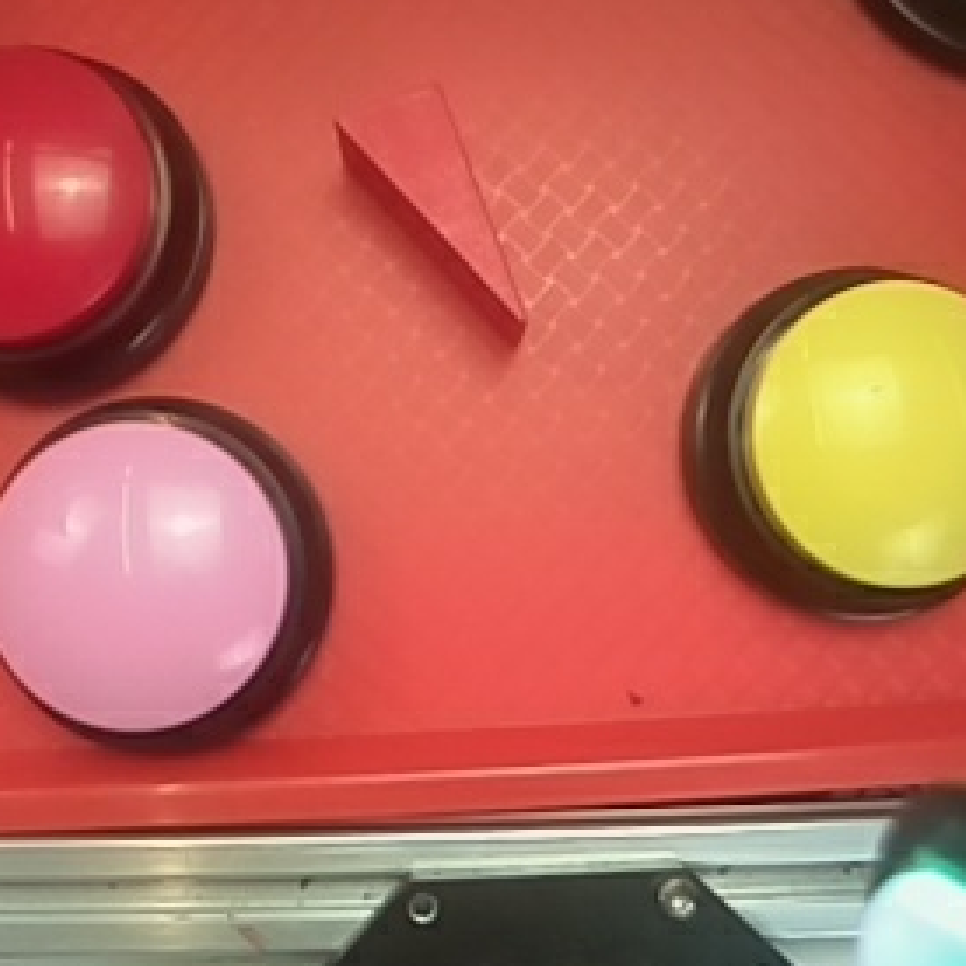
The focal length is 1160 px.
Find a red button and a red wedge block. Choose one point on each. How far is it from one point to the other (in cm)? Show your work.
Red button: at (15, 194), depth ≈ 26.2 cm
Red wedge block: at (404, 141), depth ≈ 26.5 cm
Gap across the image ≈ 9.0 cm
Depth gap = 26.5 − 26.2 = 0.3 cm
Total distance = √(gap across the image² + depth gap²) = √(9.0² + 0.3²) = 9.0 cm
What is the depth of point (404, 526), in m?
0.29
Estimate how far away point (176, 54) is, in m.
0.30
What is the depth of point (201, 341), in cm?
29.5
